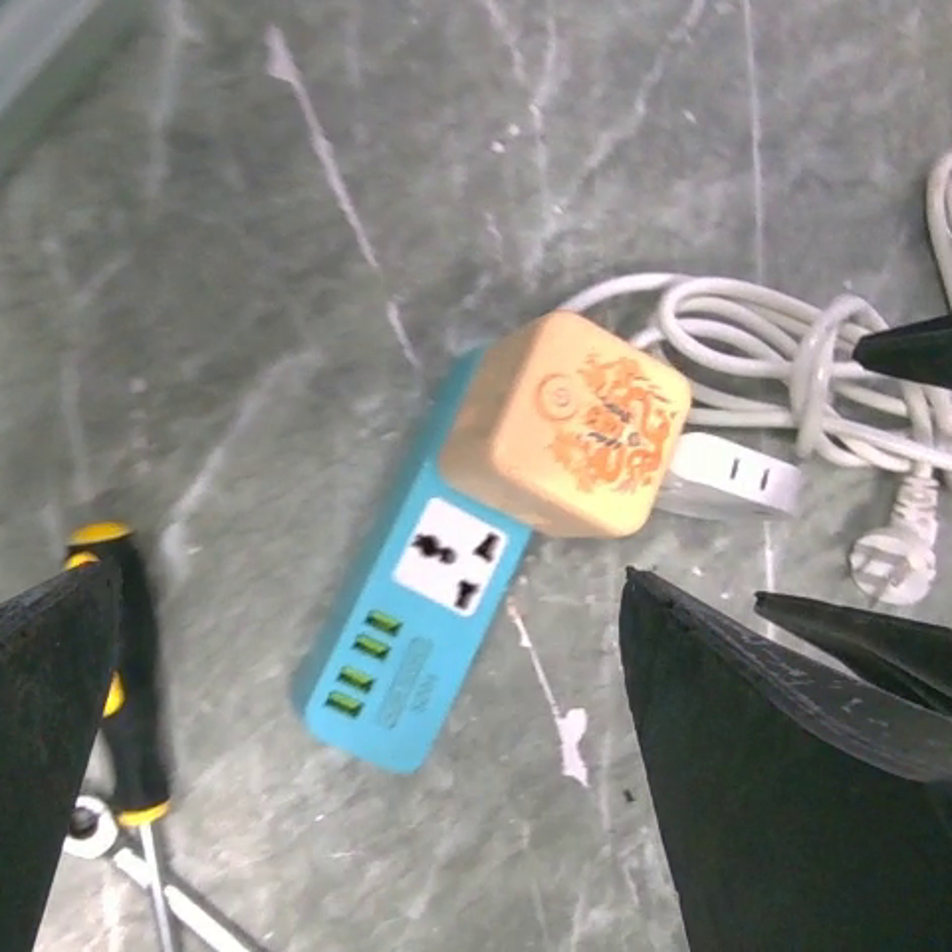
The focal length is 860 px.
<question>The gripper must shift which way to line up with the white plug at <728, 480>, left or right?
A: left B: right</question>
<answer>B</answer>
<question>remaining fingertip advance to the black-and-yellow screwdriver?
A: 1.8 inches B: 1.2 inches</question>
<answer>B</answer>
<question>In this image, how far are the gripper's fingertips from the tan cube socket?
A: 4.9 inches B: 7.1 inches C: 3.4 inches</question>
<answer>A</answer>
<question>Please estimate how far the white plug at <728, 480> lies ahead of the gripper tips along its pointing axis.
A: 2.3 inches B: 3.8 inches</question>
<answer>B</answer>
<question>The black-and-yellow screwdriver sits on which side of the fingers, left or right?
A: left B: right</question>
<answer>A</answer>
